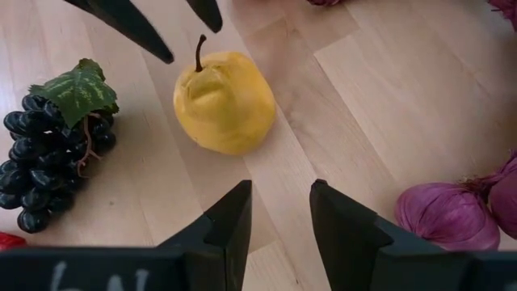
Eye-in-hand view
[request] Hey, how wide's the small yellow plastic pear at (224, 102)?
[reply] ~0.068 m
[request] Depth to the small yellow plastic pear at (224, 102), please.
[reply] ~0.169 m
